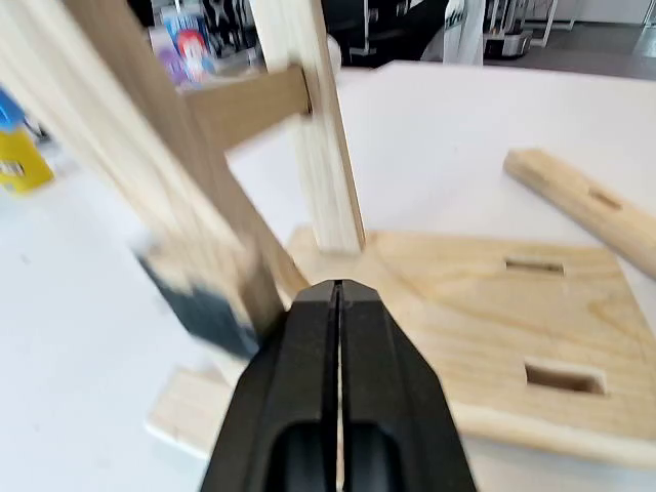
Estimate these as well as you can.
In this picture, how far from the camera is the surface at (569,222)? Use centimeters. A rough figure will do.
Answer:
27 centimeters, roughly.
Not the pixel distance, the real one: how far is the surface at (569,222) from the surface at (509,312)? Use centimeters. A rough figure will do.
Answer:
About 15 centimeters.
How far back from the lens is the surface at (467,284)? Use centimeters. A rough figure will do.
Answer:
It's roughly 20 centimeters from the lens.
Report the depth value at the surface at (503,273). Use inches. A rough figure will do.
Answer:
The camera is 8 inches from the surface at (503,273).
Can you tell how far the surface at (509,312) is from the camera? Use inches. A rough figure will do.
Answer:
I'd say 7 inches.
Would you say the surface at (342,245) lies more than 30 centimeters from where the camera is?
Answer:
No.
